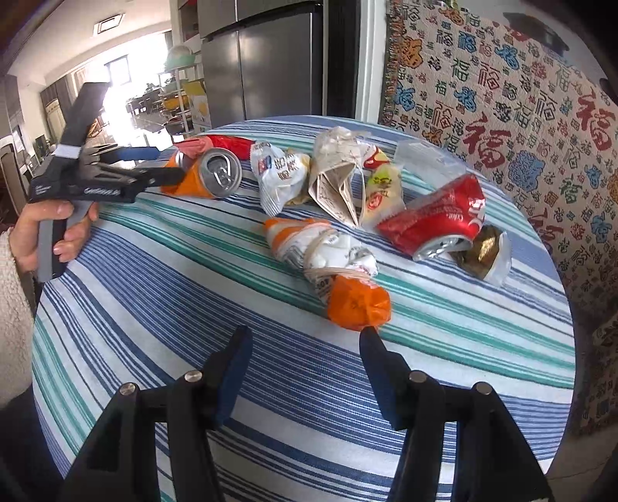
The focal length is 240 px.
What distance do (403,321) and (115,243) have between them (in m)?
0.286

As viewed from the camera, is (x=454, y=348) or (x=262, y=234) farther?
(x=262, y=234)

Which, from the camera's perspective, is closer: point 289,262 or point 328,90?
point 289,262

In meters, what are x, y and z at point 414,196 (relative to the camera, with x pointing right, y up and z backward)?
(0.123, 0.079, -0.244)

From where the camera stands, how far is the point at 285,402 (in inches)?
4.74

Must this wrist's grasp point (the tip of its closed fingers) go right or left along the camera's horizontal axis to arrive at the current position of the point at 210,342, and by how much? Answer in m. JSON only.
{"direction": "left", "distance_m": 0.063}

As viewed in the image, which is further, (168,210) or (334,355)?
(168,210)

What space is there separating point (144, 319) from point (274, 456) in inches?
5.20

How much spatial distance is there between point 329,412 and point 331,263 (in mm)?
88

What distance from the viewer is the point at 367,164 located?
0.861 feet

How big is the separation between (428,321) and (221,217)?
7.80 inches

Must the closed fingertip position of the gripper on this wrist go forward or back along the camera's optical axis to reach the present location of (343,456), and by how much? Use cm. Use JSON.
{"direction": "back", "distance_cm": 2.9}

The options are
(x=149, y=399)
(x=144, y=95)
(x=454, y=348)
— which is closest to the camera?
(x=149, y=399)

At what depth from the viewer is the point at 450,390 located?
0.069 m

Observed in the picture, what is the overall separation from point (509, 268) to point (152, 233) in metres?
0.326

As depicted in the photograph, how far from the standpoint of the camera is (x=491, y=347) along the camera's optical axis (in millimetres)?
134

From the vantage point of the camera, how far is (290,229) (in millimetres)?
163

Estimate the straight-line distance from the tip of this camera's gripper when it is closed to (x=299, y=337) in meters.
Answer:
0.019

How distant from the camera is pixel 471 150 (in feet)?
1.406

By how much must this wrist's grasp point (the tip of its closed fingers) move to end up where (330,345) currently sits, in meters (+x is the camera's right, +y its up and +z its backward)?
(0.014, -0.013, -0.014)

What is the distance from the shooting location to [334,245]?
0.147 meters

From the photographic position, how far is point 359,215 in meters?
0.199

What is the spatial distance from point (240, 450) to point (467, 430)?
114 millimetres

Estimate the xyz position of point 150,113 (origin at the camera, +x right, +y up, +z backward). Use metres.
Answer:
(-2.804, 2.755, -2.981)

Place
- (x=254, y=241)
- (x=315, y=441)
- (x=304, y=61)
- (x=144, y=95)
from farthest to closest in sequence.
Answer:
(x=144, y=95), (x=304, y=61), (x=254, y=241), (x=315, y=441)

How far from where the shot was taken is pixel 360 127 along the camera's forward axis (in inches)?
14.86

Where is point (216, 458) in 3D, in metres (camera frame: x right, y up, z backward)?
(-0.051, -0.109, -0.096)
